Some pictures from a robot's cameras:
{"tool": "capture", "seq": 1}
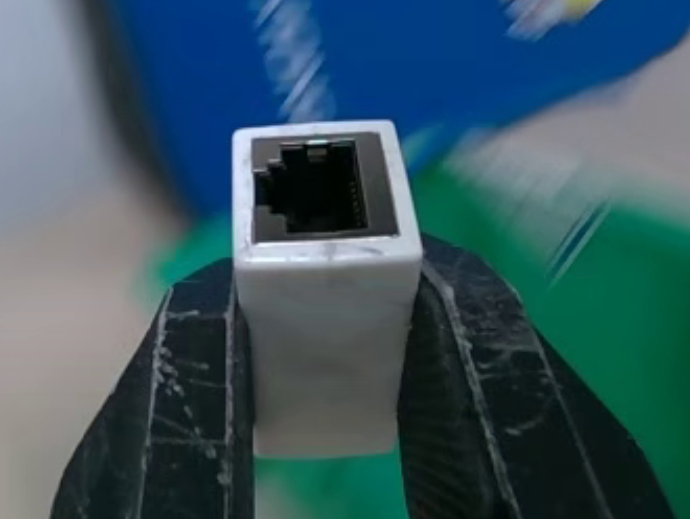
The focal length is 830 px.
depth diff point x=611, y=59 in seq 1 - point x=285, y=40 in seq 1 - 4.6 inches
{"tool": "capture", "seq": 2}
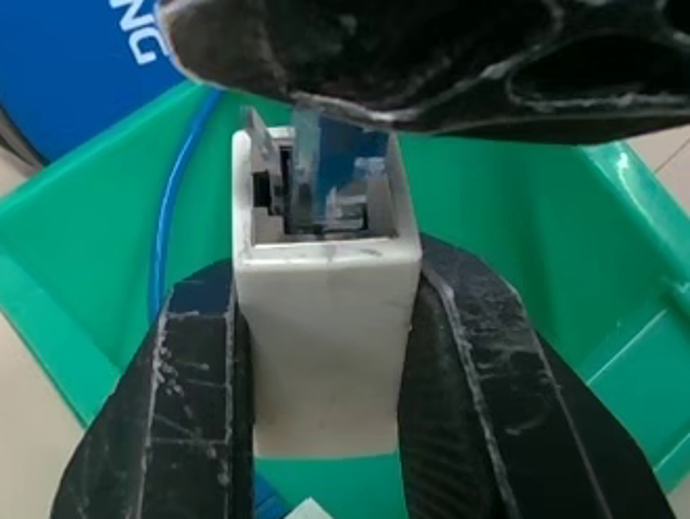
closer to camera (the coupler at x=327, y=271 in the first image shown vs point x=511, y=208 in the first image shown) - the coupler at x=327, y=271 in the first image shown
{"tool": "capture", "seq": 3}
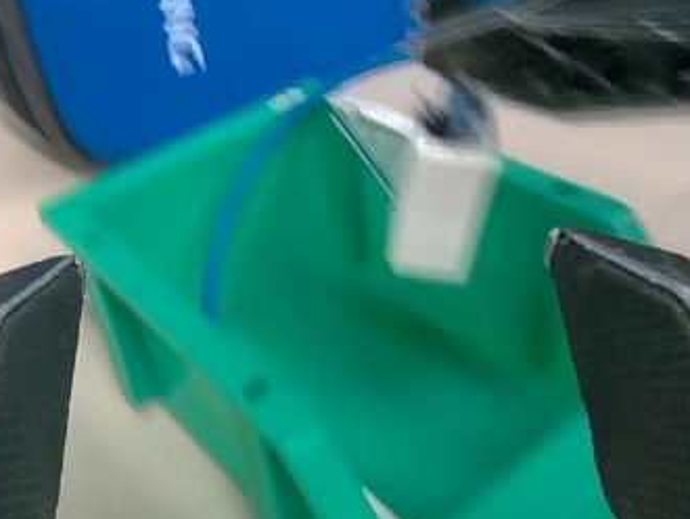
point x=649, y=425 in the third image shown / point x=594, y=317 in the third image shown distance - 0.6 inches
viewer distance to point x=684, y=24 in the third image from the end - 20.5 inches
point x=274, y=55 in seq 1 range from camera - 15.0 inches
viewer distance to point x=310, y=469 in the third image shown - 6.9 inches
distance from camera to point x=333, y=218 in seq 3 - 12.3 inches
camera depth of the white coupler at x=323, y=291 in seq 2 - 3.1 inches
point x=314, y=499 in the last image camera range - 6.8 inches
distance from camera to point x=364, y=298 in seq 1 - 3.2 inches
